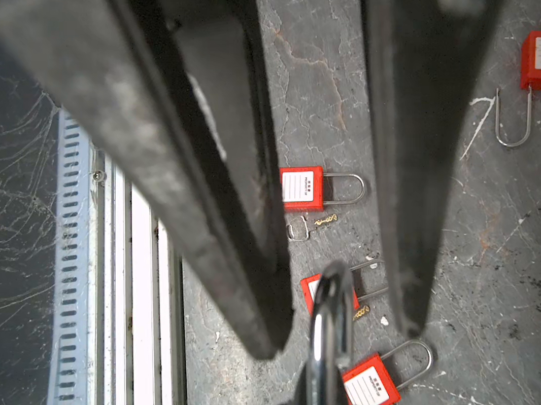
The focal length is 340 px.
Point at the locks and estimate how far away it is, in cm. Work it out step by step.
Pixel: (303, 188)
Opposite edges: (323, 168), (323, 207)
Span in the image = 207 - 168 = 39 px
Actual span ≈ 3.5 cm
Depth = focal length * actual span / span in the image = 340 * 3.5 / 39 = 30.5 cm
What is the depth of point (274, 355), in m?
0.065
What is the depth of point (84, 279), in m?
0.357
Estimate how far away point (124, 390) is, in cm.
33.5
